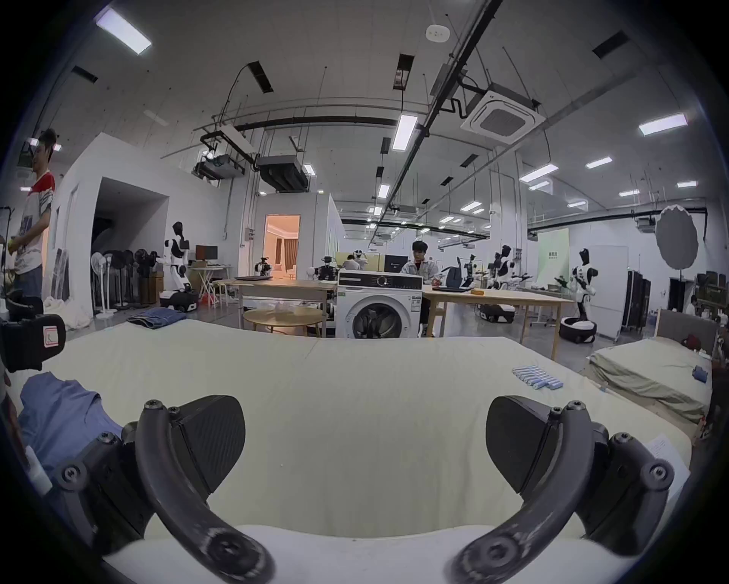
**Report the depth difference of the spot at x=442, y=159 with respect to the spot at x=366, y=308.
A: 5.34 m B: 11.38 m C: 7.79 m D: 3.65 m**
A

**Report the depth difference of the spot at x=419, y=224 with respect to the spot at x=298, y=314.
A: 9.88 m B: 6.80 m**
B

**Report the depth difference of the spot at x=292, y=261 with respect to the spot at x=199, y=353.
A: 6.12 m B: 24.67 m C: 12.29 m**
A

**Work out how far the spot at x=362, y=145 is from the camera's viewpoint.
A: 6.52 m B: 3.23 m C: 1.60 m D: 0.79 m**
A

**how far the spot at x=362, y=145 from the spot at x=366, y=308
A: 13.32 m B: 7.30 m C: 4.00 m D: 24.32 m**
B

**Tell me the distance between the spot at x=419, y=224 and the spot at x=298, y=314.
A: 4.82 m B: 8.03 m**
B

